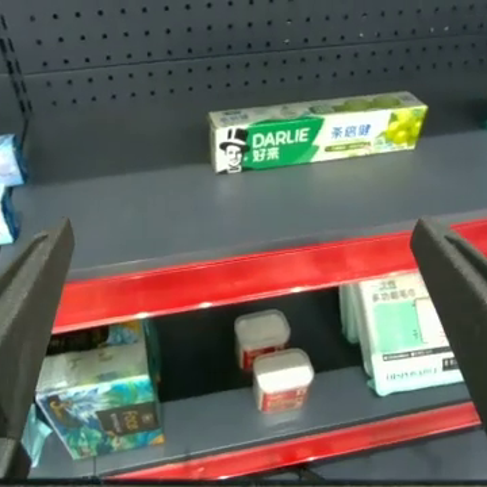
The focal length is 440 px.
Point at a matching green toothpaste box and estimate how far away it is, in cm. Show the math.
Position in the image: (291, 134)
Edges: (211, 143), (422, 121)
Size in pixels = sqrt((422 - 211)**2 + (143 - 121)**2) = 212 px
Real size ~ 22.1 cm
Depth = focal length * real size / size in pixels = 440 * 22.1 / 212 = 45.9 cm
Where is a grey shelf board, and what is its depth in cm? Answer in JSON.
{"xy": [160, 214], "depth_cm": 40.0}
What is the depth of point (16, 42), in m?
0.506
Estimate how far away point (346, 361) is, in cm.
75.3
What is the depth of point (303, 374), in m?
0.651
